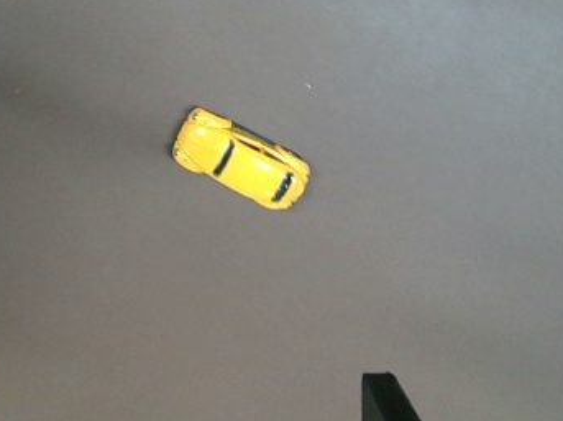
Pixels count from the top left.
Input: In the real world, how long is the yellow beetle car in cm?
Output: 10 centimeters
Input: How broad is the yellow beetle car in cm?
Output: 4 centimeters
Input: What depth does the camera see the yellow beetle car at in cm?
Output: 46 centimeters
